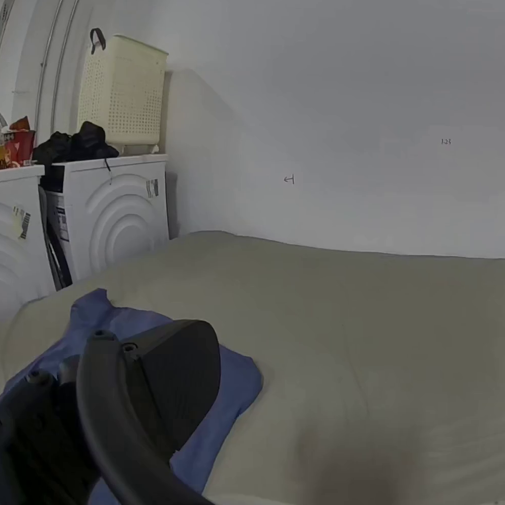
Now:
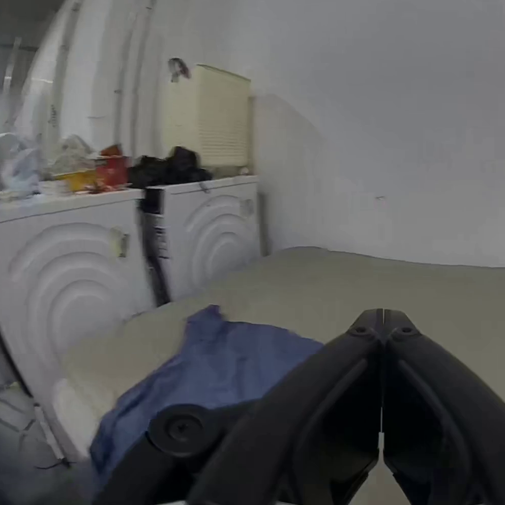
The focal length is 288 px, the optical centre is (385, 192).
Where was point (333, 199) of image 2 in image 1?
[241, 181]
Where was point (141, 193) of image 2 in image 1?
[42, 170]
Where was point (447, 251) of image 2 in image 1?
[357, 238]
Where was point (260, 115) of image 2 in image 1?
[175, 91]
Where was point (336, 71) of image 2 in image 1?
[253, 46]
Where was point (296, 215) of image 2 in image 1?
[205, 198]
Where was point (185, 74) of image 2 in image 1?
[102, 45]
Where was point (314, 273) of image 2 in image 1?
[213, 259]
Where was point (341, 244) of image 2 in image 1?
[249, 229]
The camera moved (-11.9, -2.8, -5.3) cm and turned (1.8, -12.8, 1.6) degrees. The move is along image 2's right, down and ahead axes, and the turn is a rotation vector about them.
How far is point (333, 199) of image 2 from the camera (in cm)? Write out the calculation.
Match in image 1: (241, 181)
Lens distortion: too large to triangulate
Depth ≈ 134.8 cm
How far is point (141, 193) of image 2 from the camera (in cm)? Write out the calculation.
Match in image 1: (42, 170)
Lens distortion: too large to triangulate
Depth ≈ 68.4 cm
